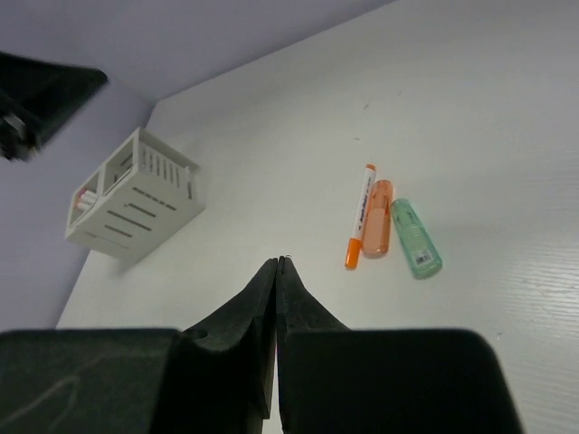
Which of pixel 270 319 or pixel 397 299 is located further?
pixel 397 299

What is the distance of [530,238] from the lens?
28.7 centimetres

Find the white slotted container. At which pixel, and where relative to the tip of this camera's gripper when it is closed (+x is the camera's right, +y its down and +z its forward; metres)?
(136,194), offset (-0.228, -0.057, 0.387)

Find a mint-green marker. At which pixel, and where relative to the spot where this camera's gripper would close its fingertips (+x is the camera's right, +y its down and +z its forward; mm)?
(415, 238), offset (121, -2, 182)

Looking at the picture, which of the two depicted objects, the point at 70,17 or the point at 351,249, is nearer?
the point at 351,249

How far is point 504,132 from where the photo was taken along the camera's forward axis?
0.338 metres

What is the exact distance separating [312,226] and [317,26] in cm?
39.7

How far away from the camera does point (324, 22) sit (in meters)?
0.612

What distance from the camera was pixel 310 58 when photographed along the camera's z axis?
1.955 feet

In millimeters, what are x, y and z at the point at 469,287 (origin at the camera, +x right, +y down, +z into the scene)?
(150, 56, 298)

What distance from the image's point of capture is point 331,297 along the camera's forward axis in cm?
37.3

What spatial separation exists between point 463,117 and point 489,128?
0.032 metres

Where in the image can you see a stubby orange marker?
[378,218]

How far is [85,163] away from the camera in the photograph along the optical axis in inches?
32.00

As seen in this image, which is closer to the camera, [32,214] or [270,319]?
[270,319]

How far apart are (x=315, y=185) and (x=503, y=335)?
0.266 meters

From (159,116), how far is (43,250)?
0.403 meters

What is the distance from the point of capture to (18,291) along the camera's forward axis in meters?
0.714

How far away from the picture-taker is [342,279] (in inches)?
14.75

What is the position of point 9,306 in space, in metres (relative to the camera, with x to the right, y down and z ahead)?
(-0.560, 0.172, 0.702)
